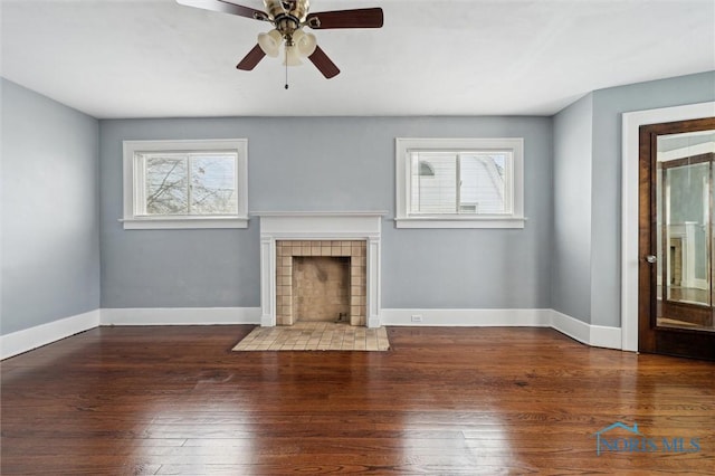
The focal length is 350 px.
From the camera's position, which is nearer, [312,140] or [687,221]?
[687,221]

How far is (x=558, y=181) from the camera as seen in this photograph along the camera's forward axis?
13.7 feet

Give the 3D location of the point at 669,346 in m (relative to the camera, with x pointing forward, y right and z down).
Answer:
(3.29, 2.91, 1.02)

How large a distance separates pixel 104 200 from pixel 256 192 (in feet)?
6.30

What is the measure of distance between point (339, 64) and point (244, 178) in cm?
200

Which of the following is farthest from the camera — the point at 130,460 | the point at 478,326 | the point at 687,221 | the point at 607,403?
the point at 478,326

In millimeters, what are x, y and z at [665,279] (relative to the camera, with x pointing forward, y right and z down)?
(3328, 2904, 395)

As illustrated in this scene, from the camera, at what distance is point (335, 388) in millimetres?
2578

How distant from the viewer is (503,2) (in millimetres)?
2207

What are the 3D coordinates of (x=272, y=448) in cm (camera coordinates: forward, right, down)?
(187, -45, 112)

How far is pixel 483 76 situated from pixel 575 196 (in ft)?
5.59

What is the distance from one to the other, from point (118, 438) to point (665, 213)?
4648 mm

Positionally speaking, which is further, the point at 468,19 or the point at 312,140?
the point at 312,140

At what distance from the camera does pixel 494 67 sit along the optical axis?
305 cm

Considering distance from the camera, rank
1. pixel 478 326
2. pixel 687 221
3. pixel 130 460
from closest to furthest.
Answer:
1. pixel 130 460
2. pixel 687 221
3. pixel 478 326

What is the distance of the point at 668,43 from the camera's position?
8.73 ft

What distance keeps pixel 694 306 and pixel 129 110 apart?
20.2 feet

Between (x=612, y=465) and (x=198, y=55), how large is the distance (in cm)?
379

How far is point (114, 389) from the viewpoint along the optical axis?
102 inches

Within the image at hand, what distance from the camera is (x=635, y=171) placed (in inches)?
133

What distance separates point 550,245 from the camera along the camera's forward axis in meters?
4.30

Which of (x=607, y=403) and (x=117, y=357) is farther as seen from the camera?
(x=117, y=357)

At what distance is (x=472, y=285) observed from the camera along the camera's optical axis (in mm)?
4332
